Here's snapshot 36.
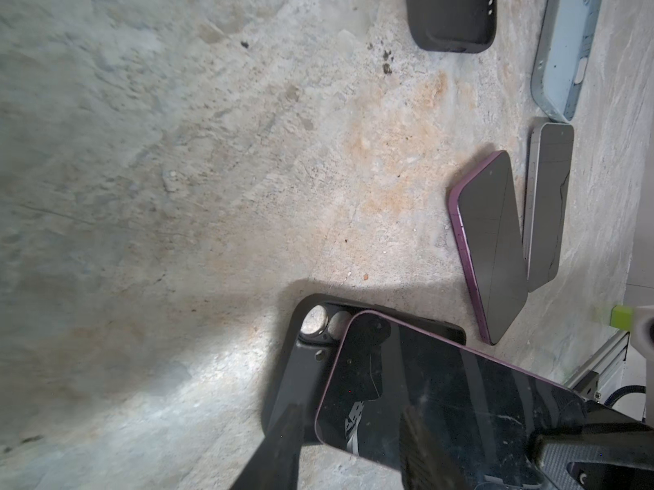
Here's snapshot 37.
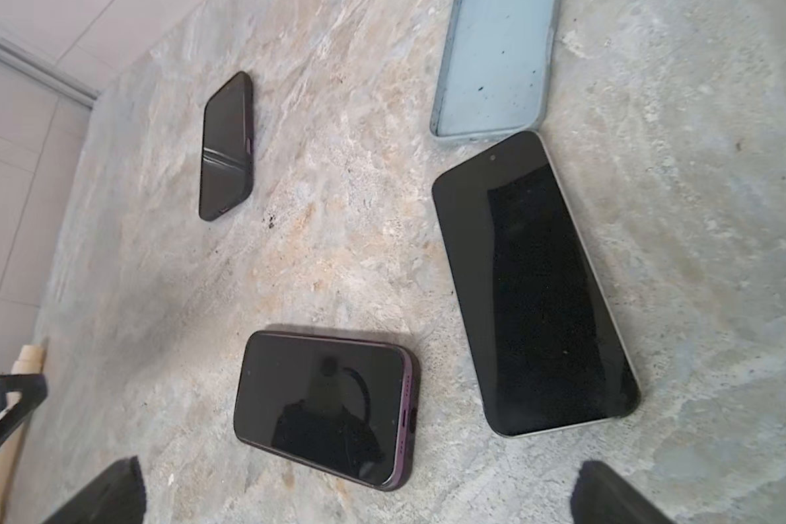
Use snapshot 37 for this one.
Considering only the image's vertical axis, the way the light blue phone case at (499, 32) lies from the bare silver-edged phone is up.
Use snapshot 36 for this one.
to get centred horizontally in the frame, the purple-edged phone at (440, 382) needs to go left.
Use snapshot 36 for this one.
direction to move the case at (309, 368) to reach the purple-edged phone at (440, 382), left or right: right
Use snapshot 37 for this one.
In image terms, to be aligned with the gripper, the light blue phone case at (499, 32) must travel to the left.
